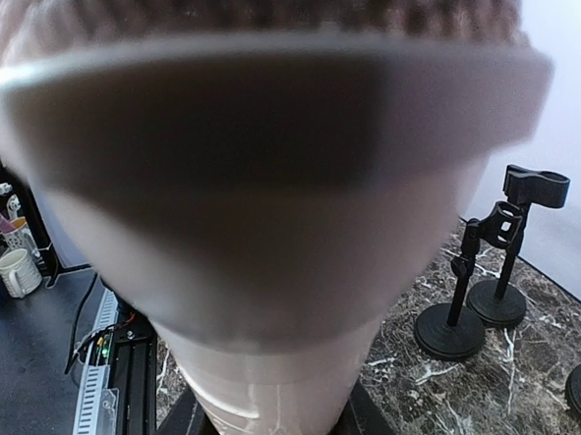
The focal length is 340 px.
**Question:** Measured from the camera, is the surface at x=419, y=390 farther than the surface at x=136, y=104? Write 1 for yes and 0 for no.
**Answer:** 1

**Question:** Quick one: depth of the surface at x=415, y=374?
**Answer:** 15.8 in.

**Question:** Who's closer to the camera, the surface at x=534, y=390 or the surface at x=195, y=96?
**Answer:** The surface at x=195, y=96.

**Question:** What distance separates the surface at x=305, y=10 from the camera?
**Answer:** 1.2 in.

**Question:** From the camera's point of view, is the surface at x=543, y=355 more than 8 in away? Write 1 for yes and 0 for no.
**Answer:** 1

